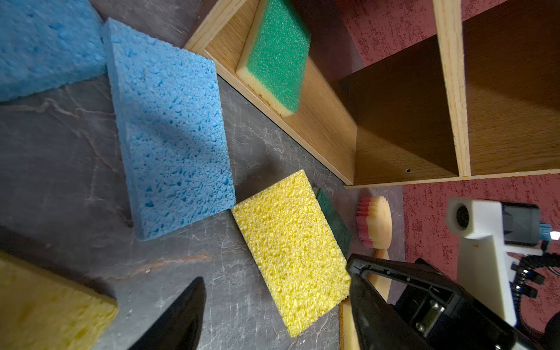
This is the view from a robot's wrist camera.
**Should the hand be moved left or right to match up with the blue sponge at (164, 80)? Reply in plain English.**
Relative to my fingers, the blue sponge at (164, 80) is on my left.

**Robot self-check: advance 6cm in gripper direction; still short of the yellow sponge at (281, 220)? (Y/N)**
Y

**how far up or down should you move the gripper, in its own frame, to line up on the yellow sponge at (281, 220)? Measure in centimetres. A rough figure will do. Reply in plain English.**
The up/down move of the end effector in its own frame that lines it up with the yellow sponge at (281, 220) is 3cm down.

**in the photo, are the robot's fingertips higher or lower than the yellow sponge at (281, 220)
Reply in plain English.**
The robot's fingertips are lower in the photo.

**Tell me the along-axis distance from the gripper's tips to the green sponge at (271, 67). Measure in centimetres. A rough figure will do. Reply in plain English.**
Looking down the gripper's axis, the fingertips are behind the green sponge at (271, 67) by 15cm.

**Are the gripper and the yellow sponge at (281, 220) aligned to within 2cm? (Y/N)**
N

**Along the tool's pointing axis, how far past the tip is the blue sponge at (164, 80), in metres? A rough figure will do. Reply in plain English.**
The approach depth from the fingertips to the blue sponge at (164, 80) is about 0.09m.

